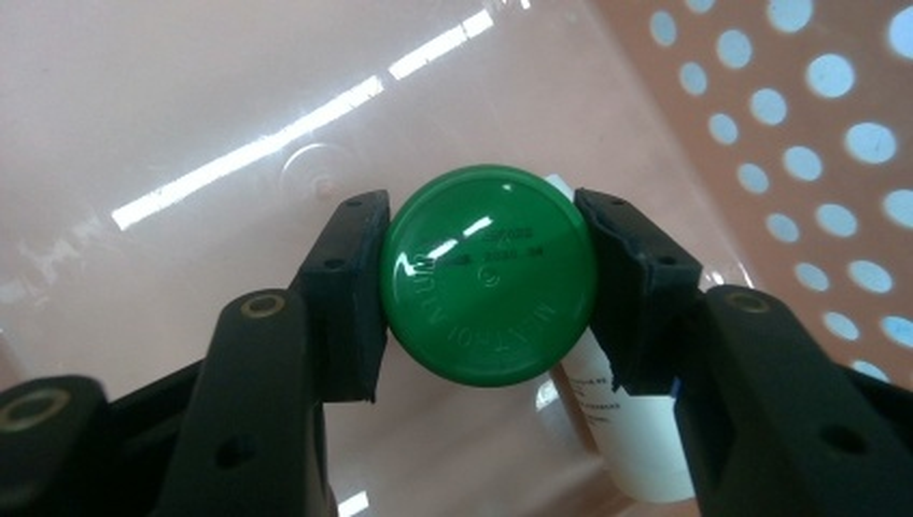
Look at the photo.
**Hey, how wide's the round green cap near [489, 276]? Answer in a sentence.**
It measures about 4.2 cm.

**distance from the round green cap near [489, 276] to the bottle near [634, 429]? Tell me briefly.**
Estimated: 5.3 cm.

